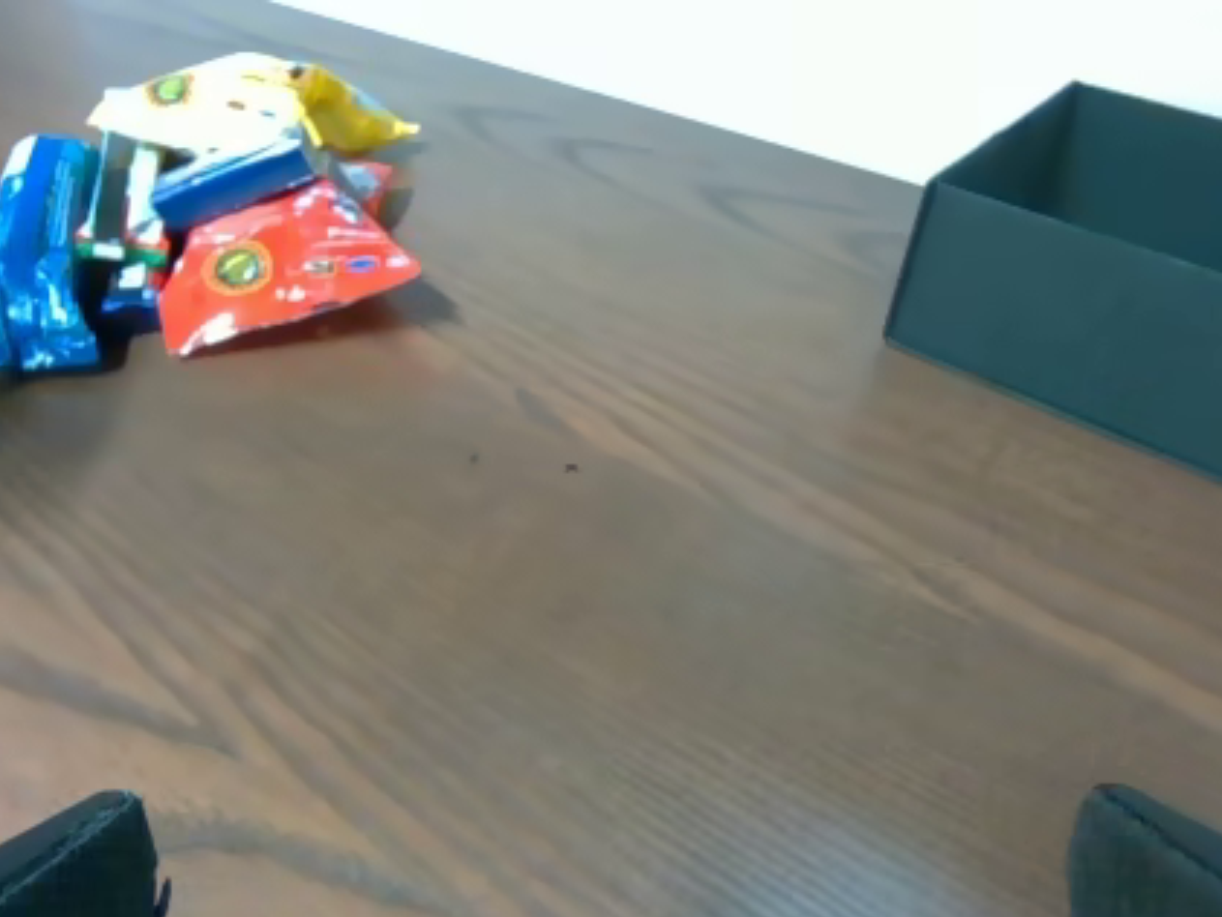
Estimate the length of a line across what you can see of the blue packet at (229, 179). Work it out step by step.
Real span ≈ 7.9 cm
Edges: (154, 208), (311, 148)
Apparent span = √((311 − 154)² + (208 − 148)²) = 168 px
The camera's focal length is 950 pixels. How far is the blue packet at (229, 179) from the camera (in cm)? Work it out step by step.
Distance = focal length × real span / apparent span = 950 × 7.9 / 168 = 44.7 cm
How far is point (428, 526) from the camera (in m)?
0.340
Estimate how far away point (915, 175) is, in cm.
61.9
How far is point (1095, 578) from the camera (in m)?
0.339
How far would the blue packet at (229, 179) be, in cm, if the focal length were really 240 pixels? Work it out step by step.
Distance = focal length × real span / apparent span = 240 × 7.9 / 168 = 11.3 cm
